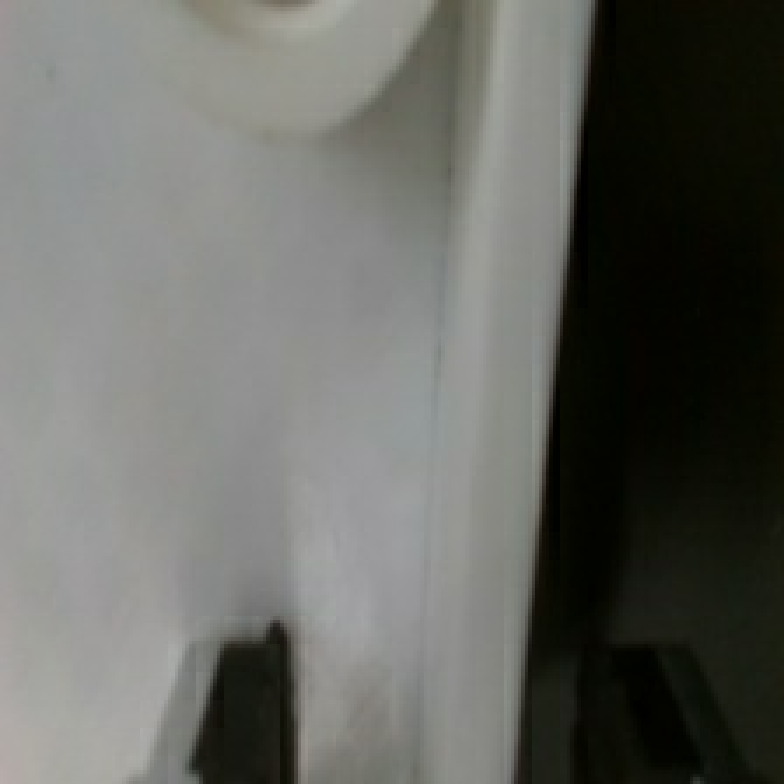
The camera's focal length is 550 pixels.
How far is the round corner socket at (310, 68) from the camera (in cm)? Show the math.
True size ≈ 1.8 cm
Edge pixels: (173, 68), (397, 68)
Size in the image = 397 - 173 = 224 px
Depth = focal length * true size / size in the image = 550 * 1.8 / 224 = 4.4 cm
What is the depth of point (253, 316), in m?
0.072
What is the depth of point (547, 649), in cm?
9.0
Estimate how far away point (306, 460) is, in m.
0.076
